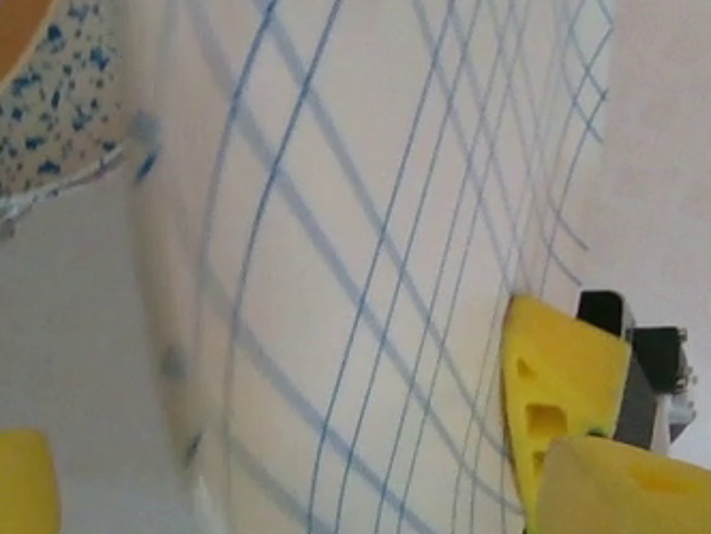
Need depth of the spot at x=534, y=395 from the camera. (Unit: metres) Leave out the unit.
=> 0.214
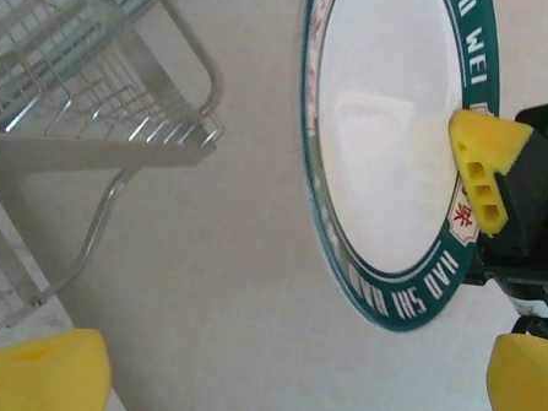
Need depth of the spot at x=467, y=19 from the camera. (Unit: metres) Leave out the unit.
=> 0.234
